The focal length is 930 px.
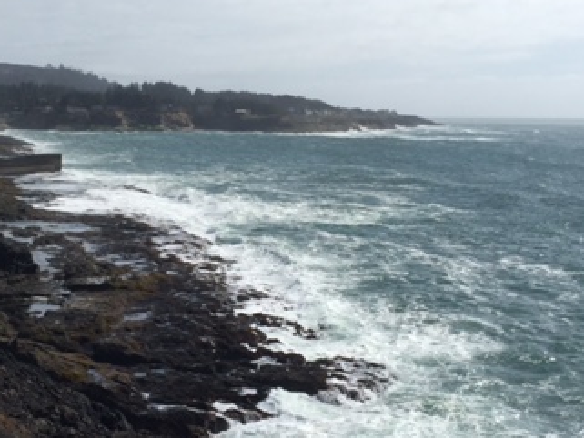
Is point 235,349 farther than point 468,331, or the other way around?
point 468,331

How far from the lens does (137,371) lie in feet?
58.3

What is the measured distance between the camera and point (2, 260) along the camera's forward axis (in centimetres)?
2687

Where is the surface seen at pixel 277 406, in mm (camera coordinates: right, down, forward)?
(-267, 3270, 16380)

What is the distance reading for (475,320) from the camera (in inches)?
941

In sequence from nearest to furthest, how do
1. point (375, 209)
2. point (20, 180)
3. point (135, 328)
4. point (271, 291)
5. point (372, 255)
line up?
point (135, 328)
point (271, 291)
point (372, 255)
point (375, 209)
point (20, 180)

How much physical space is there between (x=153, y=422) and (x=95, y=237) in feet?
68.2

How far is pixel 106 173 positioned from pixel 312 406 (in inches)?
2061

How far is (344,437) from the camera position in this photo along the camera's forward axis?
15198 millimetres

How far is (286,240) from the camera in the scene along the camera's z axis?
35.6 meters

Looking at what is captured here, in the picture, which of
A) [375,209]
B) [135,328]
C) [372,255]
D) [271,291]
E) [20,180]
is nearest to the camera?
[135,328]

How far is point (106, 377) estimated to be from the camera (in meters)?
16.7

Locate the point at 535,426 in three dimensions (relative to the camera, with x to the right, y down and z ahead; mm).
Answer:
(4184, 3574, 16608)

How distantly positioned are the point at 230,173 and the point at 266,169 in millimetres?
5953

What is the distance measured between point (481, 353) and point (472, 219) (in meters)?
25.1

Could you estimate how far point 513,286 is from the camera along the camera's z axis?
2902cm

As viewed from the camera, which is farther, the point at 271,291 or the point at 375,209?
the point at 375,209

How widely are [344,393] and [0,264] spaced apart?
44.6 ft

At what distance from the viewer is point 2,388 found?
13.1 metres

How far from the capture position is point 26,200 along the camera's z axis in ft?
151

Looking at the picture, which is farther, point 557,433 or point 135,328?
point 135,328

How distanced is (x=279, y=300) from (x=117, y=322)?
5.16 m

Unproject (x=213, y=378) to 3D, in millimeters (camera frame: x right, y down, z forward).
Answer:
(-1483, 3016, 17551)
